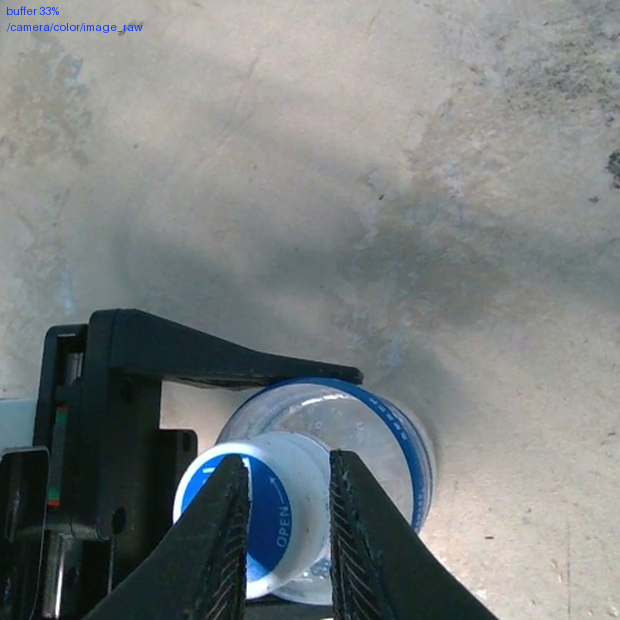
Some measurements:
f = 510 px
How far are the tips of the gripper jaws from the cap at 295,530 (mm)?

10 millimetres

